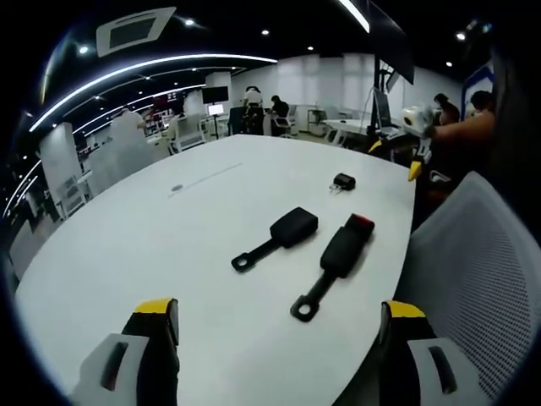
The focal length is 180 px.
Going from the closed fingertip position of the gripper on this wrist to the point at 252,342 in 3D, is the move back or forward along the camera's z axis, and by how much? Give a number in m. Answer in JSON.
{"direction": "forward", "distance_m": 0.052}

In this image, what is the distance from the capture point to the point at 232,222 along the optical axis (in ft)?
1.16

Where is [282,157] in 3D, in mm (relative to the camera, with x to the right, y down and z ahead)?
(14, -223, 661)

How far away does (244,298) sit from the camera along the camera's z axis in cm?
21.7

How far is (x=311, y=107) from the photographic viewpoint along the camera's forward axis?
11.251ft

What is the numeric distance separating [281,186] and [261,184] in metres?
0.05

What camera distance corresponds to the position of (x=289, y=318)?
19.2 centimetres

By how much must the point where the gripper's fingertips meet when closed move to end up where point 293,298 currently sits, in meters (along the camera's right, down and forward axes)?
(0.015, 0.048, 0.100)

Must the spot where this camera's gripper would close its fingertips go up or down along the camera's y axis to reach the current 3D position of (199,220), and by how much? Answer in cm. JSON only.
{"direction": "up", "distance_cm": 5.0}

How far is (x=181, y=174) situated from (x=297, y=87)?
4.21 meters

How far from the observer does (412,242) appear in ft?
0.92

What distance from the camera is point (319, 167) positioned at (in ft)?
1.83

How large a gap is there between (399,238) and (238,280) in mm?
294

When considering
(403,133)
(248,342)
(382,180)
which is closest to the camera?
(248,342)

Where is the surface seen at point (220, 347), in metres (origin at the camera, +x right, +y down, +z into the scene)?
(-0.069, 0.153, 0.160)

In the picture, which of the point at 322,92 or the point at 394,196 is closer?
the point at 394,196

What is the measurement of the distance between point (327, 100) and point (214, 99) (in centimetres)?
236.1

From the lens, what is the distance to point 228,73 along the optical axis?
4378 mm

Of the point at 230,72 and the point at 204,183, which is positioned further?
the point at 230,72

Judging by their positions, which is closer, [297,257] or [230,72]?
[297,257]

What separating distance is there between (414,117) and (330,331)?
0.44 meters

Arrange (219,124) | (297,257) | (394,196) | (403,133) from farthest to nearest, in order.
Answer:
1. (219,124)
2. (394,196)
3. (403,133)
4. (297,257)

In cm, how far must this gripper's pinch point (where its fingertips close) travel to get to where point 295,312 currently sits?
9.9

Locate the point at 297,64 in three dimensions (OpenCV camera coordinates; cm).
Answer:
(46.8, -378.8, 328.9)

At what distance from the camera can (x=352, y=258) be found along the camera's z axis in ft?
0.75

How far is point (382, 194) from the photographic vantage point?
416 mm

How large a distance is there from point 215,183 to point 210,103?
3318mm
